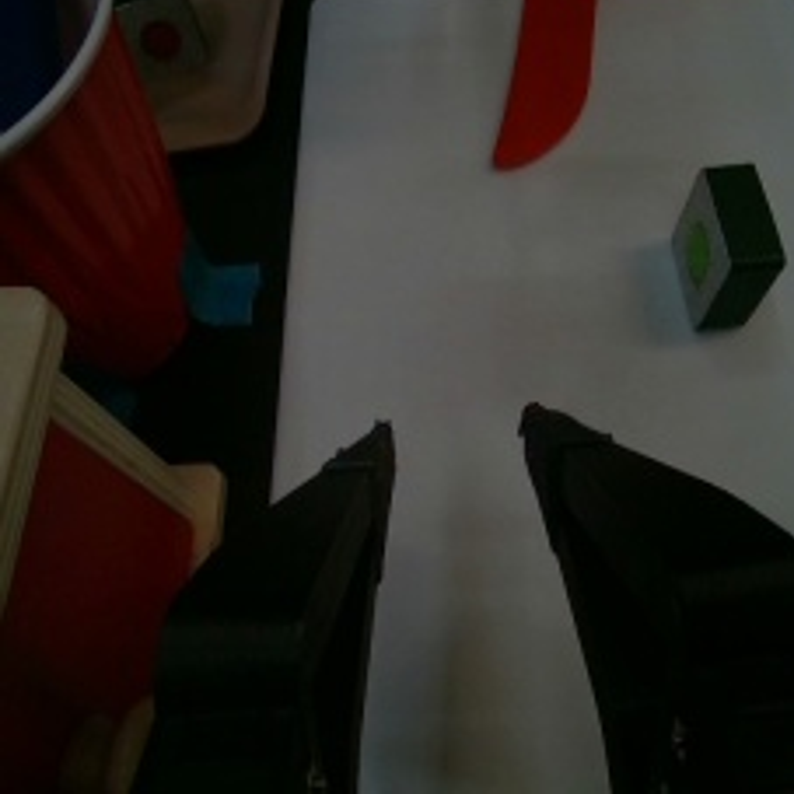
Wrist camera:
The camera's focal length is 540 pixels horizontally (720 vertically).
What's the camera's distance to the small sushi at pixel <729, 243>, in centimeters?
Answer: 17.9 cm
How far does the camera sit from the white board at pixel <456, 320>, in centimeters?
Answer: 21.3 cm
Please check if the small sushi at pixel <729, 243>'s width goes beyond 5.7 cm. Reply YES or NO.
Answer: NO
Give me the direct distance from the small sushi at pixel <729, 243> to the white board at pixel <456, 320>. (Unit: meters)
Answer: 0.099 m
